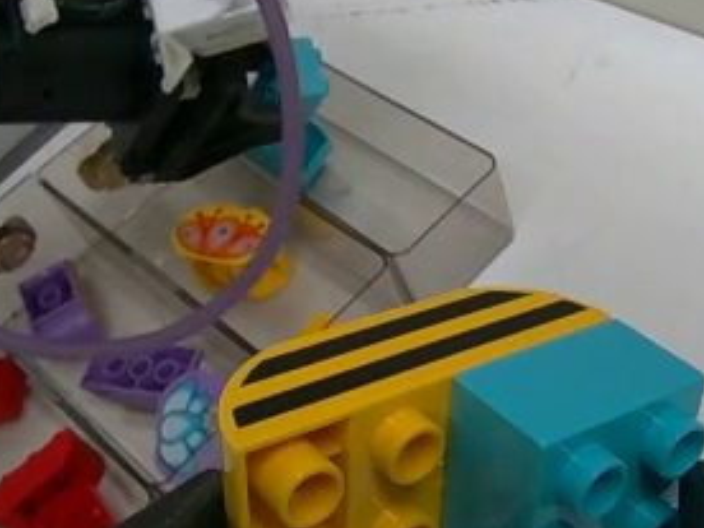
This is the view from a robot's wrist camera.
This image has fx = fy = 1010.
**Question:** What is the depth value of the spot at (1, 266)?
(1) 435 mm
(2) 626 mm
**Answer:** 2

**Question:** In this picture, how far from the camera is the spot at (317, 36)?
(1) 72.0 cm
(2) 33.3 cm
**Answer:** 1

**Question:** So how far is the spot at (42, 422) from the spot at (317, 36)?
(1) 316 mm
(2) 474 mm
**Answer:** 1

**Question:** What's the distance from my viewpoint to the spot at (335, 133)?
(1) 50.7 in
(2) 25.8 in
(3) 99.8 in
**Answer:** 2

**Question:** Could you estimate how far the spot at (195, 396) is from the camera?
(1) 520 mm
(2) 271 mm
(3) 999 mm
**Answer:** 1

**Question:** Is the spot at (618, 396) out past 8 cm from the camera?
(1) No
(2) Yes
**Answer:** 2

